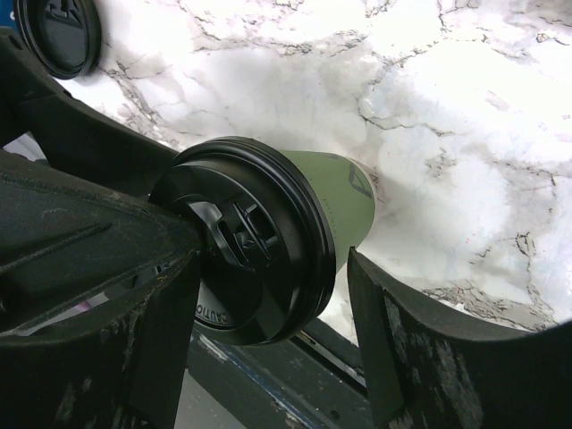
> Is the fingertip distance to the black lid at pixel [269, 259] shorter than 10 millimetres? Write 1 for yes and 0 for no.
0
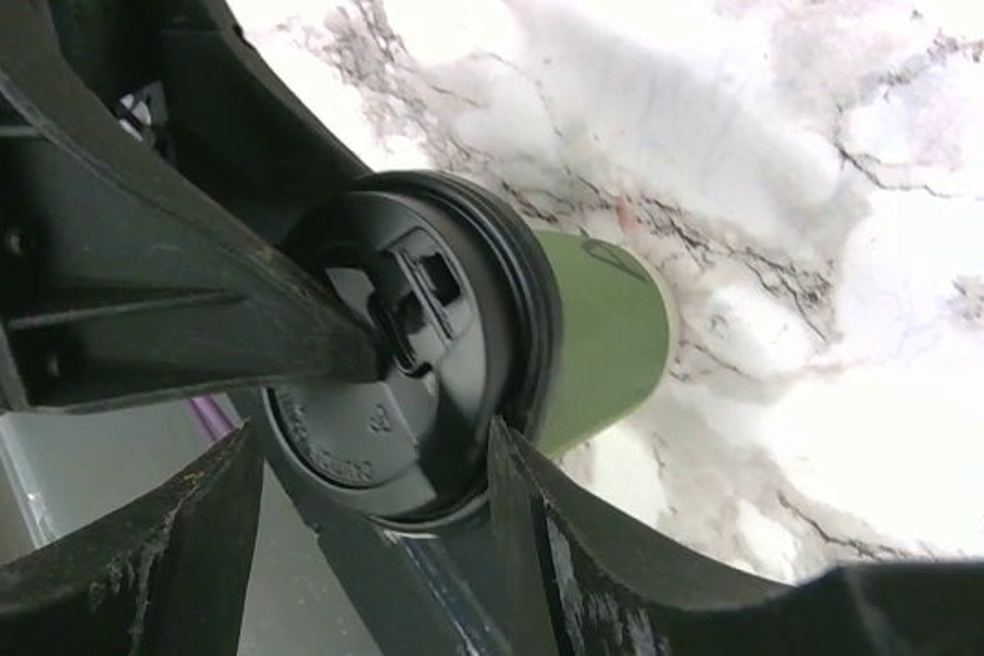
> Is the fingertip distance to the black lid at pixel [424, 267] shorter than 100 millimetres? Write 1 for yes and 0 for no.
1
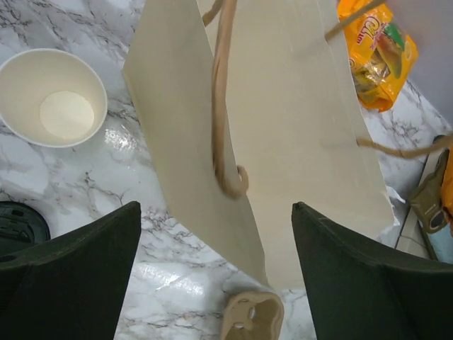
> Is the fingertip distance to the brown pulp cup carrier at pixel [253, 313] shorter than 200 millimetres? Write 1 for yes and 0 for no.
0
